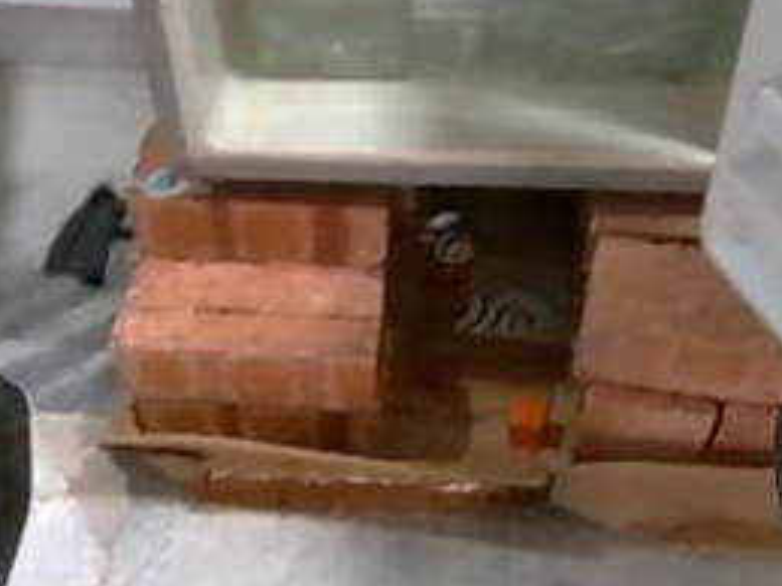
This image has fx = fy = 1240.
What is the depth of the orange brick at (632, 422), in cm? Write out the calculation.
True size: about 9.4 cm
Edges: (581, 422), (717, 422)
Size in the image = 717 - 581 = 136 px
Depth = focal length * true size / size in the image = 1240 * 9.4 / 136 = 85.7 cm
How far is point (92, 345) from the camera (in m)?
1.105
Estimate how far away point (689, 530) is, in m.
0.920
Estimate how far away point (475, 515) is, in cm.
95.4
